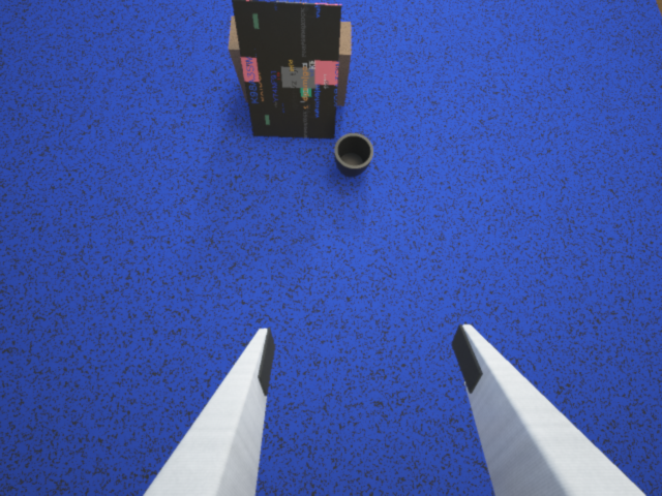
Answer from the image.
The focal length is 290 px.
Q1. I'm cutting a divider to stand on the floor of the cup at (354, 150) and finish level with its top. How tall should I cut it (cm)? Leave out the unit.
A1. 3

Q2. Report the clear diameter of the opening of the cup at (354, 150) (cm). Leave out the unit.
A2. 4

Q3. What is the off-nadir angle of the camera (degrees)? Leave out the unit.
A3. 13

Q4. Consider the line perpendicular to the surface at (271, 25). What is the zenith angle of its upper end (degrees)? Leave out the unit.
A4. 59

